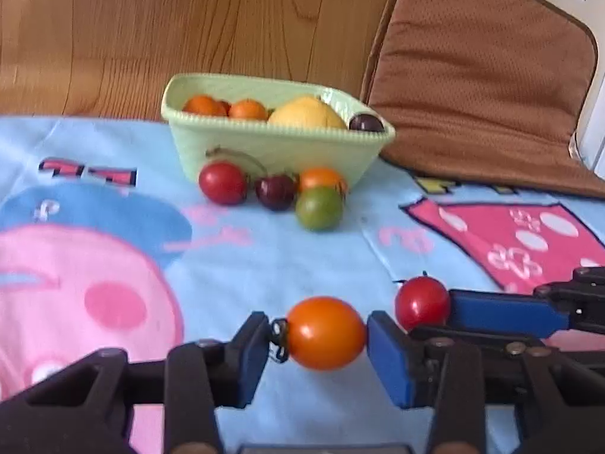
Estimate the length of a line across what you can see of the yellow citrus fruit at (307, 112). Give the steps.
Physical size ≈ 4.6 cm
Endpoints: (273, 111), (337, 113)
Size in pixels = √((337 − 273)² + (113 − 111)²) = 64 px
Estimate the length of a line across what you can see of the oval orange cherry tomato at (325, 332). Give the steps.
Physical size ≈ 2.6 cm
Endpoints: (324, 297), (328, 371)
Size in pixels = √((328 − 324)² + (371 − 297)²) = 74 px
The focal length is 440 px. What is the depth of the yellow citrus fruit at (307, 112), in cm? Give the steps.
Depth = focal length × physical size ÷ size in pixels = 440 × 4.6 ÷ 64 = 31.6 cm
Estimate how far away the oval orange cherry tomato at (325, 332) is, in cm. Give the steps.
Depth = focal length × physical size ÷ size in pixels = 440 × 2.6 ÷ 74 = 15.5 cm
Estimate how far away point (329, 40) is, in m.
0.461
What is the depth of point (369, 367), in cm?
18.5
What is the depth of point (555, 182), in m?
0.431
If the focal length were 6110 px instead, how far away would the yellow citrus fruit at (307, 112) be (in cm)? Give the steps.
Depth = focal length × physical size ÷ size in pixels = 6110 × 4.6 ÷ 64 = 439.2 cm
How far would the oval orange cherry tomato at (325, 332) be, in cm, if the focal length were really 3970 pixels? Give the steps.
Depth = focal length × physical size ÷ size in pixels = 3970 × 2.6 ÷ 74 = 139.5 cm
